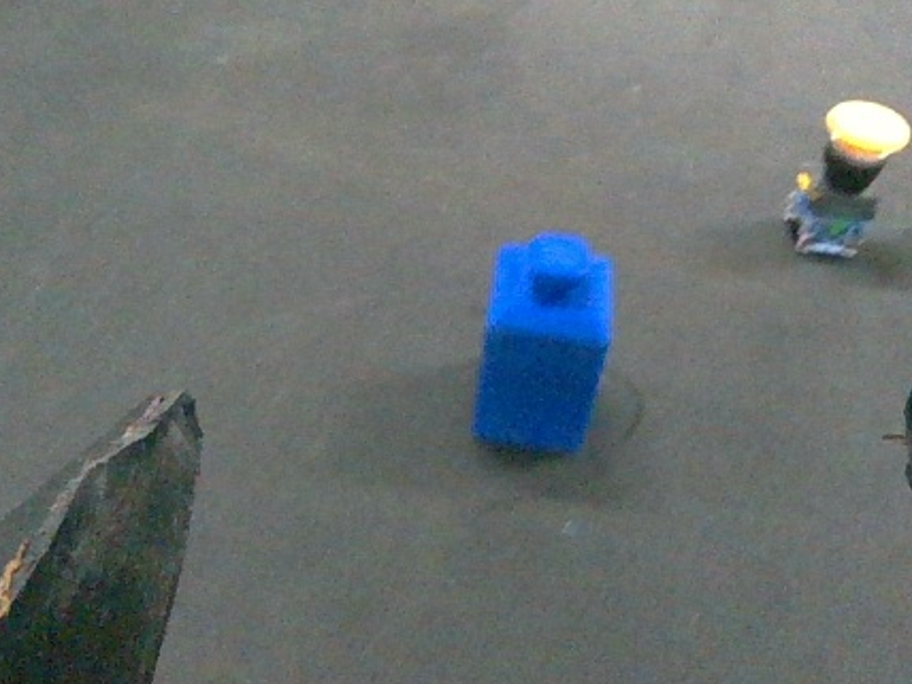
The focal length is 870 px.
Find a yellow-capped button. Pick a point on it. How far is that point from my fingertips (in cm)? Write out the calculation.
Where the fingertips would meet: at (545, 422), depth ~ 10.0 cm
Yellow-capped button: at (866, 128), depth ~ 42.6 cm
Forward = object depth - fingertip depth = 42.6 - 10.0 = 32.6 cm
Right of the fingertips ~ 18.7 cm
Down from the fingertips ~ -7.2 cm
Straight-line distance = sqrt(forward**2 + right**2 + down**2) = sqrt(32.6**2 + 18.7**2 + (-7.2)**2) = 38.3 cm
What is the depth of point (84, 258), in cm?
42.9
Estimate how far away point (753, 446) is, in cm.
36.8
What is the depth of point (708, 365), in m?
0.402
